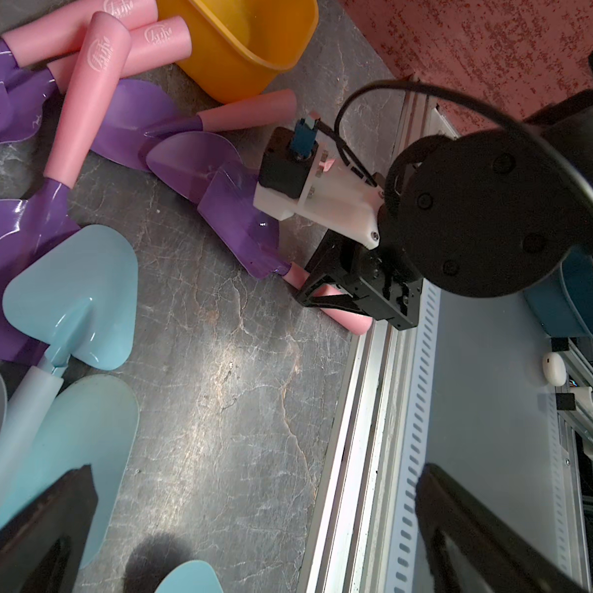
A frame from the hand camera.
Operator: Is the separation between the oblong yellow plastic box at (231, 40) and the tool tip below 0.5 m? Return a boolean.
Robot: True
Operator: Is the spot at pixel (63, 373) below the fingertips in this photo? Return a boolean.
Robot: False
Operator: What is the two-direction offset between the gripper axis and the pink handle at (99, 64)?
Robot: 93 mm left, 113 mm up
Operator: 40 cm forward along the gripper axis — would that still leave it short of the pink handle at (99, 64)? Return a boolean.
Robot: False
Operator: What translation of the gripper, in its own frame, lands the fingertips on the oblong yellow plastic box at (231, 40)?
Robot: 16 mm left, 135 mm up, 246 mm forward
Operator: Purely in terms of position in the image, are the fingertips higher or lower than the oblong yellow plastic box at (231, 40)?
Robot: Lower
